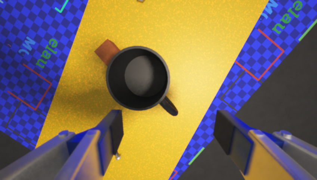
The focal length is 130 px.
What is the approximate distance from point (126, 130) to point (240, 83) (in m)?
0.229

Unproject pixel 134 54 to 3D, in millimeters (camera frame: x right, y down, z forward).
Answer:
(-35, -52, 186)

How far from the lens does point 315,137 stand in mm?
904

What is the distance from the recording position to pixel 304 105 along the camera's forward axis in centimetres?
87.1

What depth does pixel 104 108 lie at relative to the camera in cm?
23.8

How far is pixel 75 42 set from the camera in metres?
0.222

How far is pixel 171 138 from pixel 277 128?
3.488ft

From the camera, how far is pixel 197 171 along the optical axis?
3.149ft

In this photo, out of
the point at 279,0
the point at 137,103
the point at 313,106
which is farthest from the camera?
the point at 313,106

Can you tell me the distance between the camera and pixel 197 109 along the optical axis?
23.5cm

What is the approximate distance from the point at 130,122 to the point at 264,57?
267mm

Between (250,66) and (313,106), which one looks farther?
(313,106)

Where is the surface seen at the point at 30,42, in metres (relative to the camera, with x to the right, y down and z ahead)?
(-0.226, -0.083, 0.223)

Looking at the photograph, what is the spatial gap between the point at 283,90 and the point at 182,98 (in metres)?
1.019

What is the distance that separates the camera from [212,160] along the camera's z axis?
94.5 cm

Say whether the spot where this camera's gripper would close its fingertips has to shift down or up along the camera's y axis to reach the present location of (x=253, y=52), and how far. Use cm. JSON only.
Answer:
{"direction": "up", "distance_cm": 9.1}

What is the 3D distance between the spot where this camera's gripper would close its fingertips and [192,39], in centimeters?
16.6

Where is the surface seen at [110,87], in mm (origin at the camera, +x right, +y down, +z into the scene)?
(-60, -3, 156)

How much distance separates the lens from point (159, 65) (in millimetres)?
221

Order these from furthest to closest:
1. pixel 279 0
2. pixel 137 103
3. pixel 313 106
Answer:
pixel 313 106 → pixel 279 0 → pixel 137 103

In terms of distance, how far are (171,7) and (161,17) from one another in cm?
2.2

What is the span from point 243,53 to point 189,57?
0.093 meters

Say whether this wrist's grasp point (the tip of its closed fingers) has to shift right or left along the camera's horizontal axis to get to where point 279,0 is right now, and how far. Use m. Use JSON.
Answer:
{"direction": "right", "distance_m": 0.188}

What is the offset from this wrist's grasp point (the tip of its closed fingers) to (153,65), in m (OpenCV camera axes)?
(-0.018, -0.069, 0.115)

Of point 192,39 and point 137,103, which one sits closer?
point 137,103

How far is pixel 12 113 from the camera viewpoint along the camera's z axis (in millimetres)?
243
